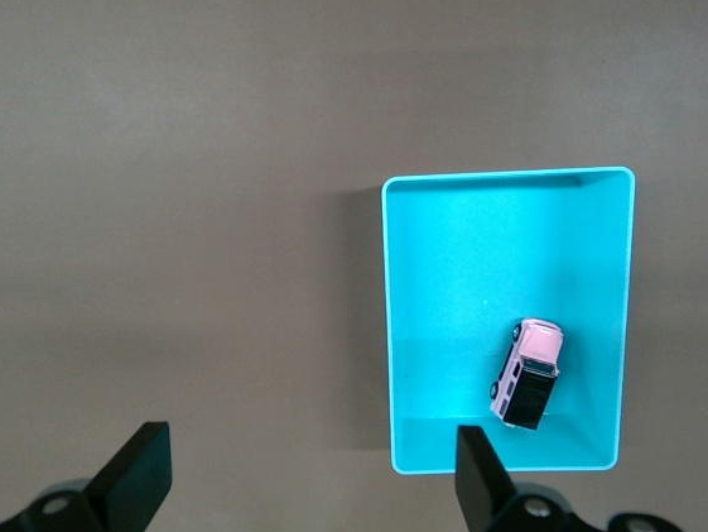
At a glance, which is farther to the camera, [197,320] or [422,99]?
[197,320]

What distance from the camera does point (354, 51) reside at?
534 mm

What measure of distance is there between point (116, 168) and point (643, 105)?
0.60m

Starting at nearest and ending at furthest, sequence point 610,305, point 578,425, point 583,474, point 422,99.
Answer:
point 610,305
point 422,99
point 578,425
point 583,474

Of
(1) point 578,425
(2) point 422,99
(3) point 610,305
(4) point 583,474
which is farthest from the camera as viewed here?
(4) point 583,474

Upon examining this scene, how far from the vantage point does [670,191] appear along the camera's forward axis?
55.4 centimetres

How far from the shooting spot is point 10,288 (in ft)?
1.99

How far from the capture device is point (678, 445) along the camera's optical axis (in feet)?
2.04

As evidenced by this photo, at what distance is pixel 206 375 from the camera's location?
2.044 ft

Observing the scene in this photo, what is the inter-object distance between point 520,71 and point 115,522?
1.818ft

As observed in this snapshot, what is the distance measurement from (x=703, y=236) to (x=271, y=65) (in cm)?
53.3

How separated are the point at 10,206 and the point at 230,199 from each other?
0.27 m

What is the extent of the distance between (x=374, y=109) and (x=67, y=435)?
22.89 inches

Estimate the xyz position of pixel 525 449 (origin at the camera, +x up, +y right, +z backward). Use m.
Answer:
(-0.207, 0.194, -0.554)

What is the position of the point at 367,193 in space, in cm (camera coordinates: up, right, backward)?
(8.4, 1.6, -56.7)

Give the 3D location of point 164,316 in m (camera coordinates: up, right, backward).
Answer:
(-0.063, -0.237, -0.608)

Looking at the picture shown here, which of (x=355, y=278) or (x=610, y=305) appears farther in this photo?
(x=355, y=278)

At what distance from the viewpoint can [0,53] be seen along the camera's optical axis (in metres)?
0.55

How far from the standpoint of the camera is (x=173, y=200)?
577 millimetres

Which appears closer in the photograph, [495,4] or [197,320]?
[495,4]

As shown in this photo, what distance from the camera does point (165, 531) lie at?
2.216 ft

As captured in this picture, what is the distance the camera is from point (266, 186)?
1.867ft

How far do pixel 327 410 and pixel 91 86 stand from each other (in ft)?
1.57
